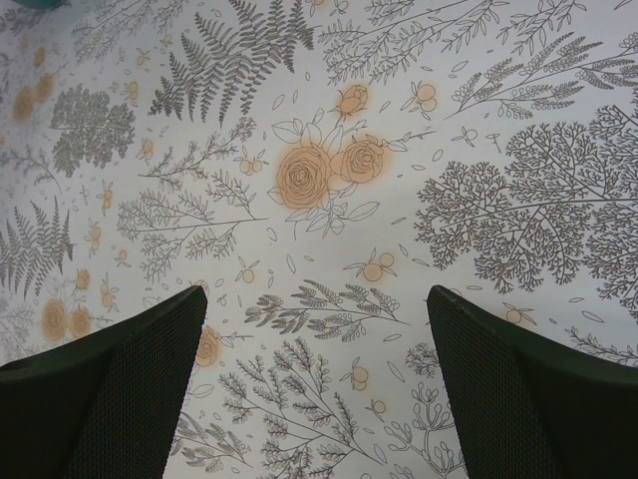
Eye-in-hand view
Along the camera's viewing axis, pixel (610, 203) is 179 millimetres out.
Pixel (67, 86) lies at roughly 383 millimetres from the camera.
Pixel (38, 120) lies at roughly 402 millimetres from the camera.
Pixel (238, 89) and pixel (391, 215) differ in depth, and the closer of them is pixel (391, 215).
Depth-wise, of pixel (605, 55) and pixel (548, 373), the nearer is pixel (548, 373).
